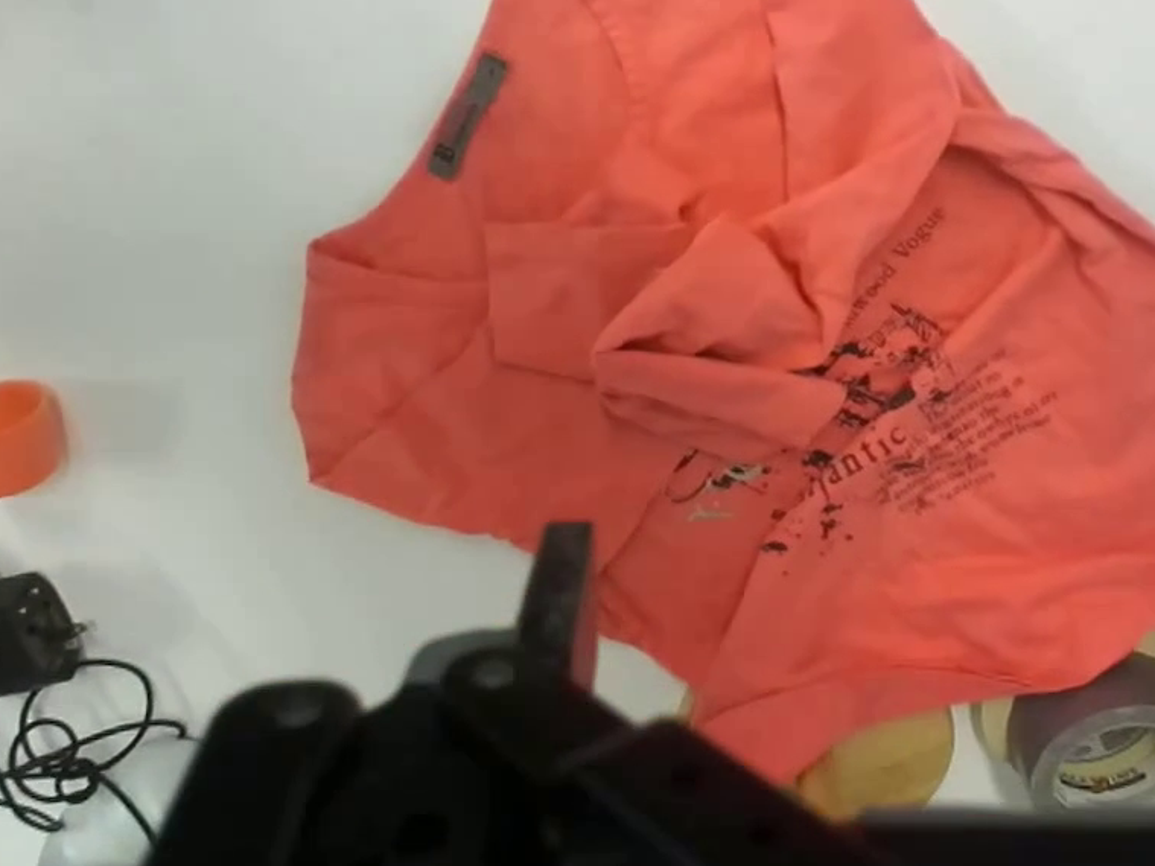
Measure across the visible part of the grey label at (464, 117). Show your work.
Real span ≈ 6.3 cm
Edge pixels: (436, 175), (495, 57)
Span in pixels = √((495 − 436)² + (175 − 57)²) = 132 px
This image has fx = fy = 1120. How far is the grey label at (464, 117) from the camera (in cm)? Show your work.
Depth = focal length × real span ÷ span in pixels = 1120 × 6.3 ÷ 132 = 53.5 cm
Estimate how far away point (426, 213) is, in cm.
54.6
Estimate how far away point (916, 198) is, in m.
0.533
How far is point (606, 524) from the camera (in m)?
0.596
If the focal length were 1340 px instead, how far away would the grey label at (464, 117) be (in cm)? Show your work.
Depth = focal length × real span ÷ span in pixels = 1340 × 6.3 ÷ 132 = 64.0 cm
